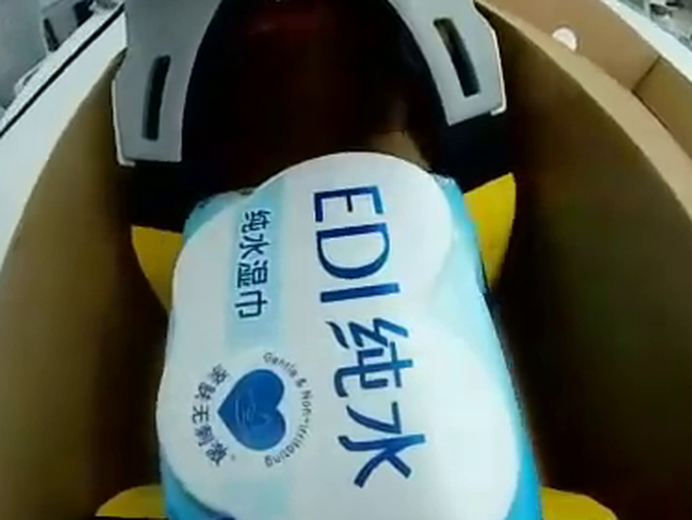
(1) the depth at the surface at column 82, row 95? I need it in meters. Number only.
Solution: 0.302
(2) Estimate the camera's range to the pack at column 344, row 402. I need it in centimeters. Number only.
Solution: 7.1
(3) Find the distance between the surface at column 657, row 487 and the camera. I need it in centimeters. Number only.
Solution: 6.2
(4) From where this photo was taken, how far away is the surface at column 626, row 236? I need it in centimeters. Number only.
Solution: 8.3
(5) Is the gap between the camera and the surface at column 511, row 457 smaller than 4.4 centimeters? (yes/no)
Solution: No.
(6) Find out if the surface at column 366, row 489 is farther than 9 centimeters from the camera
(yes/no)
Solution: No.
